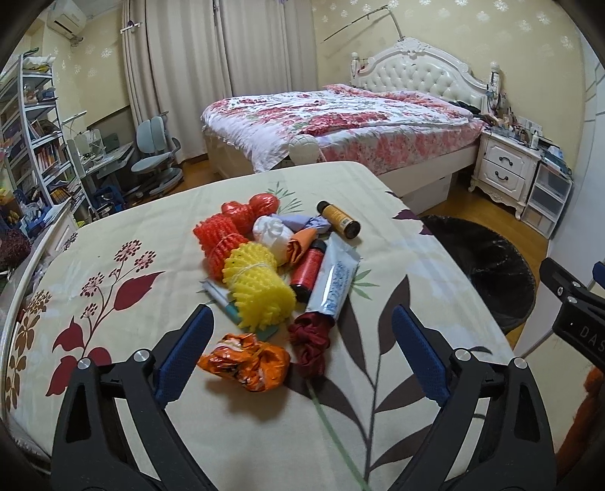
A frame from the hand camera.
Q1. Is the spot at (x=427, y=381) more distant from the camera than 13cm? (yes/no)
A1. No.

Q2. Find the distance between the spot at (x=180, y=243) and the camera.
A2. 29.6cm.

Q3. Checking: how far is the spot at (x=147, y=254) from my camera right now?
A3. 28.6cm.

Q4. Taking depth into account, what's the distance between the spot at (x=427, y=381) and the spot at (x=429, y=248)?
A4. 22.0cm.

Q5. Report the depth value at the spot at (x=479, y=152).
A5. 134.1cm.

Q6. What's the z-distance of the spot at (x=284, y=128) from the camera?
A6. 71.7cm.

